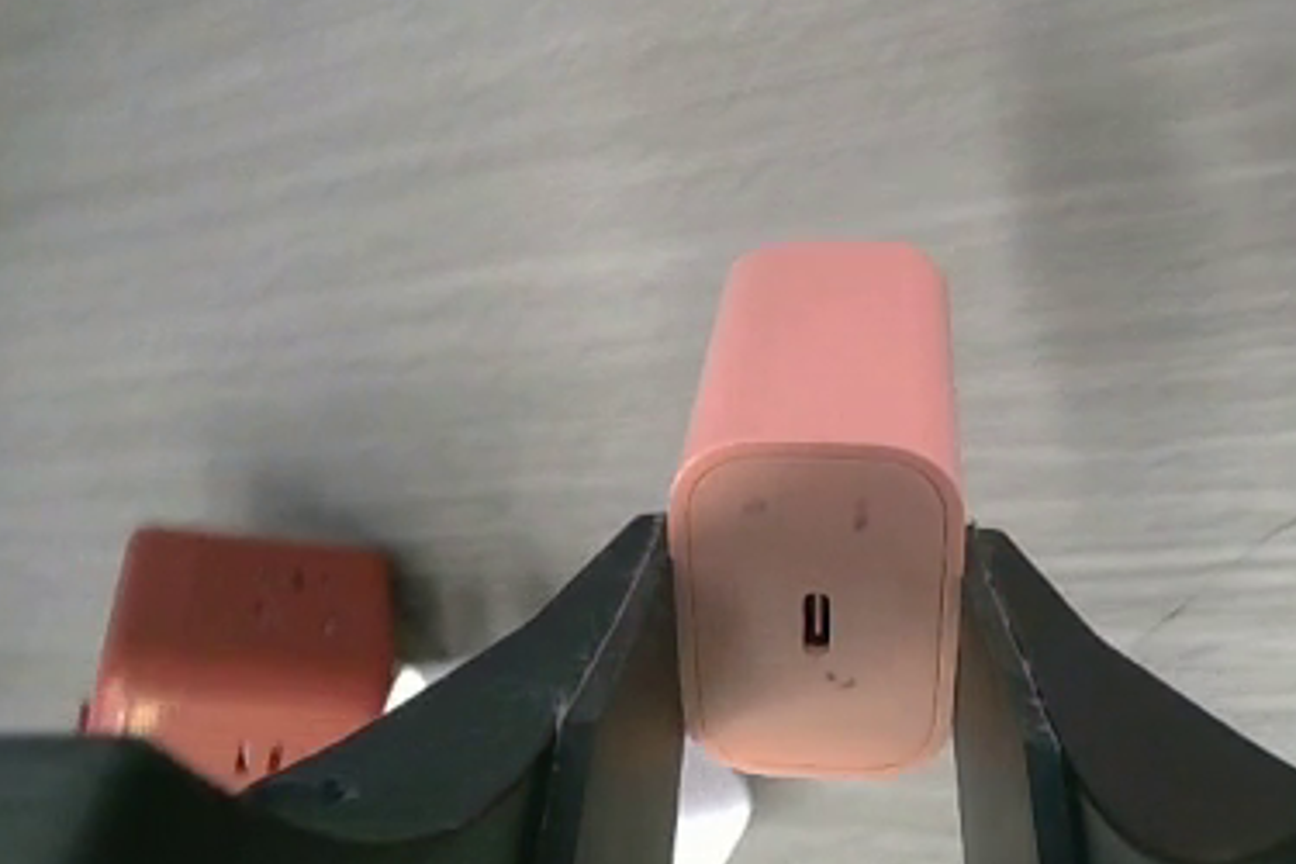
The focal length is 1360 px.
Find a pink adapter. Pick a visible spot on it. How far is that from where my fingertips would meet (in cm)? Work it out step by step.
Where the fingertips would meet: pixel (823, 549), depth: about 14.9 cm
Pink adapter: pixel (817, 509), depth: about 12.4 cm
Forward = object depth - fingertip depth = 12.4 - 14.9 = -2.5 cm
Right of the fingertips: about 0.0 cm
Down from the fingertips: about -0.7 cm
Distance = sqrt(forward^2 + right^2 + down^2) = sqrt((-2.5)^2 + 0.0^2 + (-0.7)^2) = 2.6 cm
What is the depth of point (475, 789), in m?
0.073
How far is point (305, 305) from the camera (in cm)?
32.6
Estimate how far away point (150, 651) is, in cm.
27.6
